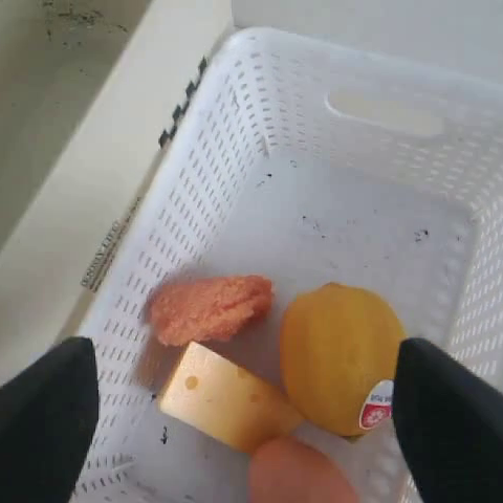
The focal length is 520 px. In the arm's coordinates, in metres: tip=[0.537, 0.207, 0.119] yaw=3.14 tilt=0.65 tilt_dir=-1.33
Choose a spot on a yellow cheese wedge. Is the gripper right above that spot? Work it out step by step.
Yellow cheese wedge: pixel (210, 393)
Where the gripper would land: (283, 372)
Error right in the picture ~ -0.033 m
Error up in the picture ~ -0.009 m
Picture right, in the arm's axes = (cos(yaw), sin(yaw)) = (cos(3.14), sin(3.14)) = (-1.000, 0.002)
Picture up, in the arm's axes = (-sin(yaw), cos(yaw)) = (-0.002, -1.000)
Move = error right * picture right + error up * picture up = -0.033 * (-1.000, 0.002) + (-0.009) * (-0.002, -1.000) = (0.033, 0.009) m
New position = tip + move = (0.537, 0.207) + (0.033, 0.009) = (0.570, 0.216) m
Length of the move = sqrt(0.033**2 + 0.009**2) = 0.034 m
Lined up (within 0.02 m)? 0.034 >= 0.02, so no
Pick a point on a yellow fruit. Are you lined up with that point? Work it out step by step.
Yellow fruit: pixel (343, 334)
Where the gripper would land: (283, 372)
Error right in the picture ~ 0.025 m
Error up in the picture ~ 0.015 m
Picture right, in the arm's axes = (cos(yaw), sin(yaw)) = (cos(3.14), sin(3.14)) = (-1.000, 0.002)
Picture up, in the arm's axes = (-sin(yaw), cos(yaw)) = (-0.002, -1.000)
Move = error right * picture right + error up * picture up = 0.025 * (-1.000, 0.002) + 0.015 * (-0.002, -1.000) = (-0.025, -0.015) m
New position = tip + move = (0.537, 0.207) + (-0.025, -0.015) = (0.512, 0.192) m
Length of the move = sqrt((-0.025)**2 + (-0.015)**2) = 0.029 m
Lined up (within 0.02 m)? 0.029 >= 0.02, so no
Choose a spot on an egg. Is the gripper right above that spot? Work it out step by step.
Egg: pixel (289, 472)
Where the gripper would land: (283, 372)
Error right in the picture ~ 0.001 m
Error up in the picture ~ -0.040 m
Picture right, in the arm's axes = (cos(yaw), sin(yaw)) = (cos(3.14), sin(3.14)) = (-1.000, 0.002)
Picture up, in the arm's axes = (-sin(yaw), cos(yaw)) = (-0.002, -1.000)
Move = error right * picture right + error up * picture up = 0.001 * (-1.000, 0.002) + (-0.040) * (-0.002, -1.000) = (-0.001, 0.040) m
New position = tip + move = (0.537, 0.207) + (-0.001, 0.040) = (0.536, 0.247) m
Length of the move = sqrt((-0.001)**2 + 0.040**2) = 0.040 m
Lined up (within 0.02 m)? 0.040 >= 0.02, so no
